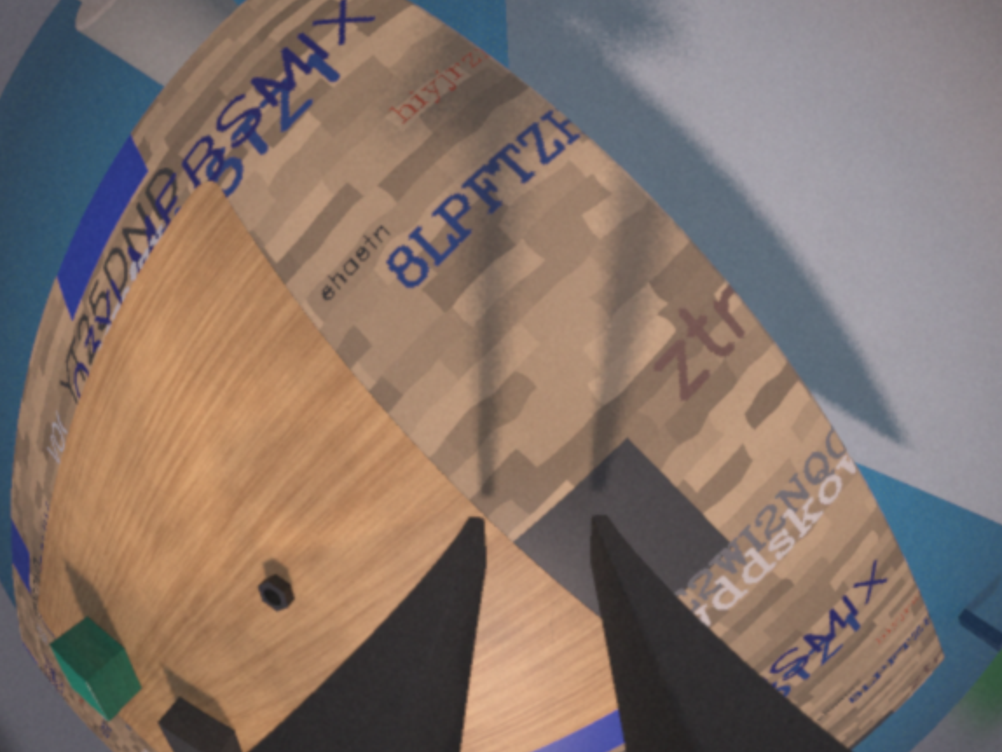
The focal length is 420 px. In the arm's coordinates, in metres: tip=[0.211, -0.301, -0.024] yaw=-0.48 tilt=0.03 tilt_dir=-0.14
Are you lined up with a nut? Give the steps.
Nut: pixel (281, 588)
Where the gripper would land: (536, 519)
Error right in the picture ≈ -0.097 m
Error up in the picture ≈ -0.033 m
Picture right, in the arm's axes = (cos(yaw), sin(yaw)) = (cos(-0.48), sin(-0.48)) = (0.887, -0.462)
Picture up, in the arm's axes = (-sin(yaw), cos(yaw)) = (0.462, 0.887)
Move = error right · picture right + error up · picture up = -0.097 · (0.887, -0.462) + (-0.033) · (0.462, 0.887) = (-0.101, 0.016) m
New position = tip + move = (0.211, -0.301) + (-0.101, 0.016) = (0.110, -0.285) m
Length of the move = √((-0.101)² + 0.016²) = 0.102 m
Lined up (within 0.02 m)? 0.102 ≥ 0.02, so no
